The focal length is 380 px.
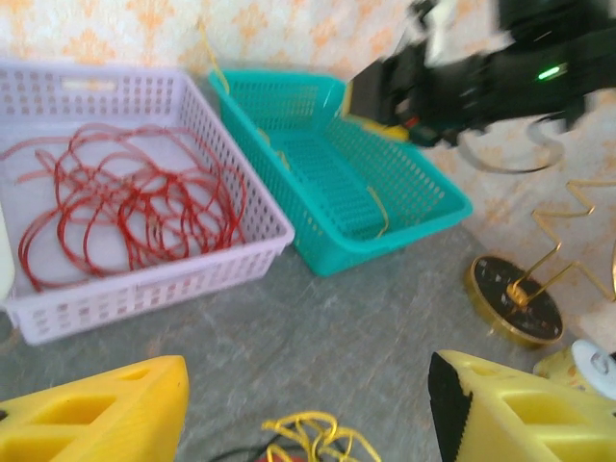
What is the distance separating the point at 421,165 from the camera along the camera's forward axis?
56.9 centimetres

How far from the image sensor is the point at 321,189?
0.602 m

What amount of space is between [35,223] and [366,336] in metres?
0.377

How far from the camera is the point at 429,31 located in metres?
0.340

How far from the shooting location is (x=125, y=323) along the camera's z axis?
1.171ft

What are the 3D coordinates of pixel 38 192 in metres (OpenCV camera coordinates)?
(-0.291, -0.043, 0.413)

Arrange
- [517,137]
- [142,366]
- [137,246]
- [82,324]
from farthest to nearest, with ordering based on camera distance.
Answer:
[517,137] > [137,246] > [82,324] > [142,366]

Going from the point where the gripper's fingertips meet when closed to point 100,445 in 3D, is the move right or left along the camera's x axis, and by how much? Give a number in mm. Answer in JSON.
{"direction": "left", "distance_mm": 32}

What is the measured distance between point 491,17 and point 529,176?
0.276 m

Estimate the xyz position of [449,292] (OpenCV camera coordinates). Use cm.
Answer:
(21.0, 8.7, 54.5)

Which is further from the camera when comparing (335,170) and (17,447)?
(335,170)

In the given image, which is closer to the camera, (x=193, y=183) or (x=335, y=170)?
(x=193, y=183)

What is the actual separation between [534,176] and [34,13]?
73.6 centimetres

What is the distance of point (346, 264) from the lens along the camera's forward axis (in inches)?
18.44

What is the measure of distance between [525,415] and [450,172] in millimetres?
742

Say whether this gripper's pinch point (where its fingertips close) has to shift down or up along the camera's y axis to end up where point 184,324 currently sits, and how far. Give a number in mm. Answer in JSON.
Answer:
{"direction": "down", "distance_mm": 58}

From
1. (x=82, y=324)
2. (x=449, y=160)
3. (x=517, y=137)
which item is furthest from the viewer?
(x=449, y=160)

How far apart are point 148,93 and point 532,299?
25.27 inches

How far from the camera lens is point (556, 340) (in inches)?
20.67

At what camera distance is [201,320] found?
38.6cm

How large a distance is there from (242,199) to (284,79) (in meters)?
0.257

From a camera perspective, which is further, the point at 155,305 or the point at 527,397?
the point at 155,305

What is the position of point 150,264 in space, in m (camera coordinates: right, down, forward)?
(-0.163, 0.034, 0.403)

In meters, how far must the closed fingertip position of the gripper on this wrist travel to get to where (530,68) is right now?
0.281

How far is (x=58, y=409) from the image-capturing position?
0.069m

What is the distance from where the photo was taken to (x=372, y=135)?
24.61 inches

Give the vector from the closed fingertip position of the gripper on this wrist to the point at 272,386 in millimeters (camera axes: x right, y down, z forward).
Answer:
(-31, 115, 272)
